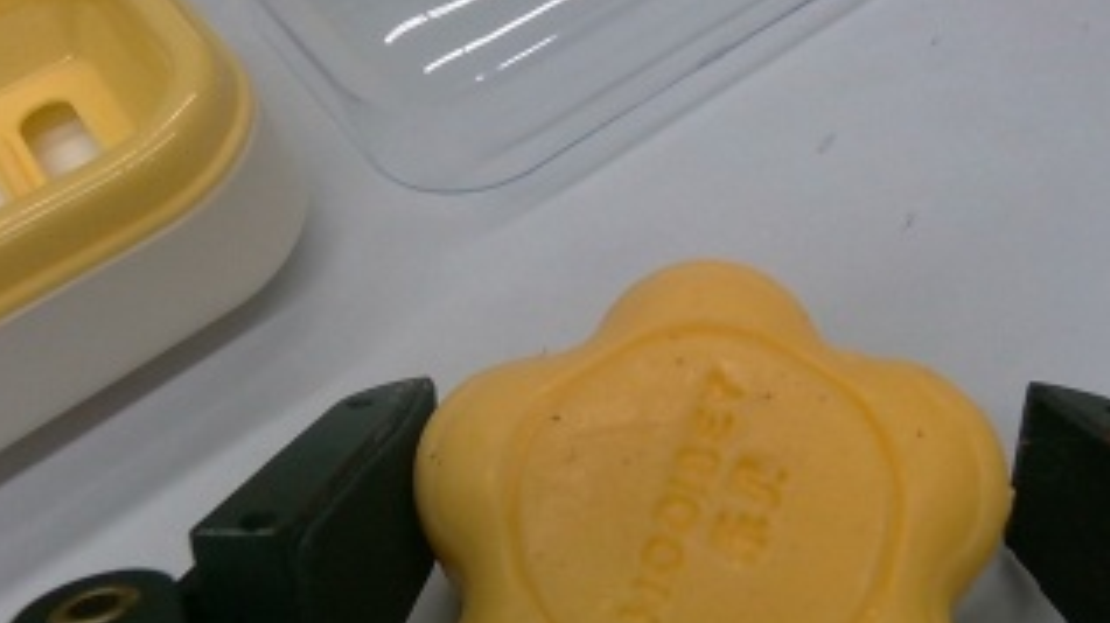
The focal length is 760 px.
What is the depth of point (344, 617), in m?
0.068
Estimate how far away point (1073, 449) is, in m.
0.078
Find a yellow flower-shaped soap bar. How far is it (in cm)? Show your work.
Position in the image: (712, 495)
Opposite edges: (428, 532), (999, 532)
Span in the image = 999 − 428 = 571 px
Actual span ≈ 5.3 cm
Depth = focal length × actual span / span in the image = 760 × 5.3 / 571 = 7.1 cm
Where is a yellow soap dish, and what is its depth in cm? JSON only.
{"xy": [99, 166], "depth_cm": 9.5}
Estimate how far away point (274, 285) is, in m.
0.131
